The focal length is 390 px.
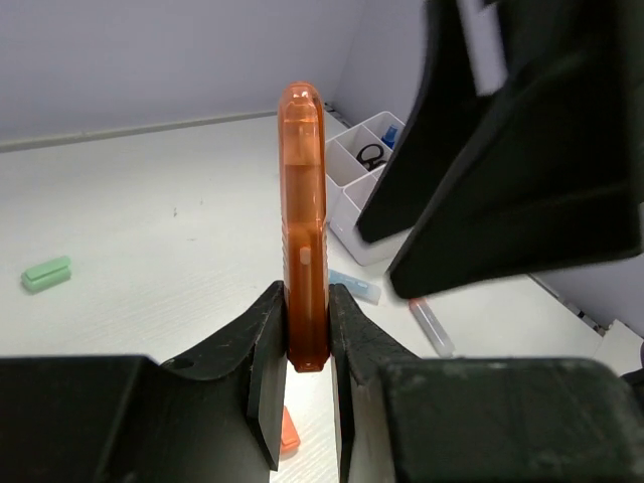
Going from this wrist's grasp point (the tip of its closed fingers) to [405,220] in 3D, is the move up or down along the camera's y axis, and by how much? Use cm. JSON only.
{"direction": "up", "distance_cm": 2.9}

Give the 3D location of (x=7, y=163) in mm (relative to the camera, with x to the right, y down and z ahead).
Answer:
(-411, -108, 504)

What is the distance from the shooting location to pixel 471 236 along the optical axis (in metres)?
0.12

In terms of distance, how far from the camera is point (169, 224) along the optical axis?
513 mm

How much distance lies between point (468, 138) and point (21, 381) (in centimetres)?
18.3

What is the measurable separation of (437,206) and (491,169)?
1.9 cm

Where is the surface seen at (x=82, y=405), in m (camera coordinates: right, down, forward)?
(-0.020, 0.013, 0.032)

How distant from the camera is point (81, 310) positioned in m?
0.40

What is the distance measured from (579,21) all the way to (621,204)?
0.164ft

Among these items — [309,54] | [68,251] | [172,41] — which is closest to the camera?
[68,251]

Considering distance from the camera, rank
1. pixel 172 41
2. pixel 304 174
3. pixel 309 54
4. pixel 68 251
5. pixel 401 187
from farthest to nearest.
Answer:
pixel 309 54 > pixel 172 41 > pixel 68 251 > pixel 401 187 > pixel 304 174

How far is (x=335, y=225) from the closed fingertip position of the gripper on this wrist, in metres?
0.44

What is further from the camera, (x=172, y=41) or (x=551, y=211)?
(x=172, y=41)

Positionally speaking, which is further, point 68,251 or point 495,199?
point 68,251

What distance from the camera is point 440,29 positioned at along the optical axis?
16.5 centimetres

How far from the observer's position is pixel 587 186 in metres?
0.11

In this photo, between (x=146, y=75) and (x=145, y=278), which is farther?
(x=146, y=75)

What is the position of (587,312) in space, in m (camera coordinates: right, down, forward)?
(0.453, 0.113, 0.673)

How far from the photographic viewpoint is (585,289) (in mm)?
669

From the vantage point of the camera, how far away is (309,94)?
0.332 ft

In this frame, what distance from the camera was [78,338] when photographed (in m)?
0.38

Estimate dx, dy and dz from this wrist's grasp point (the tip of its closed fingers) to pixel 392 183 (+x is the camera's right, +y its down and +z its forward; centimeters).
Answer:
(3.9, -4.7, 4.0)

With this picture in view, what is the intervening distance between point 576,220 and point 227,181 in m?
0.55

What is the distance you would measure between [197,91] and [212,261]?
14.35 inches

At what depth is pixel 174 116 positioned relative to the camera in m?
0.70

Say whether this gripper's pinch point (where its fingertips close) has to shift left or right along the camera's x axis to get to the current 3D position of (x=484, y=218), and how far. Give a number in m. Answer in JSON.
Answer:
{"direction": "right", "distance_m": 0.056}

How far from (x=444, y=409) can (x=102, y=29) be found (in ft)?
2.19
